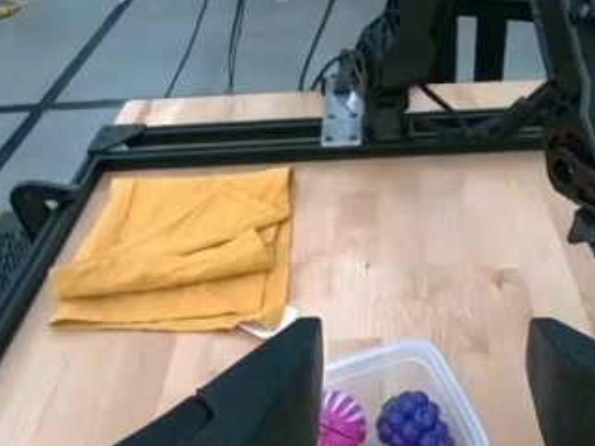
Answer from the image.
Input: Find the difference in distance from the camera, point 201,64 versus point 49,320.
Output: 2479 mm
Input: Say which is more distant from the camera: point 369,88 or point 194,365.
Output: point 369,88
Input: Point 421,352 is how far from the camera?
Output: 458 mm
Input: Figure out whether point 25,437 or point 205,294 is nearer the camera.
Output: point 25,437
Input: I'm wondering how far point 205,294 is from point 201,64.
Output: 2654 mm
